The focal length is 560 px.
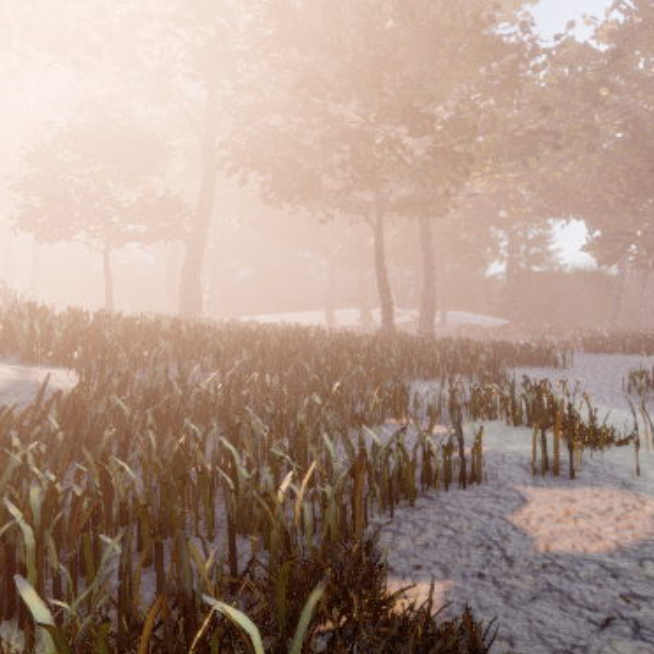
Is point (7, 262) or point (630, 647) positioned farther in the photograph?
point (7, 262)

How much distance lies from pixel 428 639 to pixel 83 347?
1364 cm

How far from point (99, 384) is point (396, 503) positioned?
9.12m

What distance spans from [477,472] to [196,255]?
116 ft

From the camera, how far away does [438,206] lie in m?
39.4

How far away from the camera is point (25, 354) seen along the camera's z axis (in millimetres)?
16127

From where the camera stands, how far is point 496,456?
33.6ft

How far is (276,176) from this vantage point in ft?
105

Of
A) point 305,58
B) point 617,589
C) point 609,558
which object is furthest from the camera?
point 305,58

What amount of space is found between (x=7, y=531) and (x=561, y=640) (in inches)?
191

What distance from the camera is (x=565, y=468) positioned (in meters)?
9.01

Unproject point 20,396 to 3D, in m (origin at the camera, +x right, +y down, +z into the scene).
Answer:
(-6.44, 1.50, 13.38)

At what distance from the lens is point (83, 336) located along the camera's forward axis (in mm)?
16895

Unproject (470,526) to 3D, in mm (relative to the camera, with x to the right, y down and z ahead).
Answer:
(1821, 2488, 6823)

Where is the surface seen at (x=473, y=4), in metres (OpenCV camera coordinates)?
(10.69, -23.11, 38.99)

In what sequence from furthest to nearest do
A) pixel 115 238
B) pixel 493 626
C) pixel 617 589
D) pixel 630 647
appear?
pixel 115 238 → pixel 617 589 → pixel 493 626 → pixel 630 647

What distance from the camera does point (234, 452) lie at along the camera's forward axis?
27.4 feet

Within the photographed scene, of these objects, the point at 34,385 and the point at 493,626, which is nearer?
the point at 493,626

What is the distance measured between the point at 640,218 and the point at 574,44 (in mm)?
22473

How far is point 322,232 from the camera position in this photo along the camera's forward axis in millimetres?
61782

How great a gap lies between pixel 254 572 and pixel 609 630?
333cm

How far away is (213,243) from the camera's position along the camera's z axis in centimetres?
7388
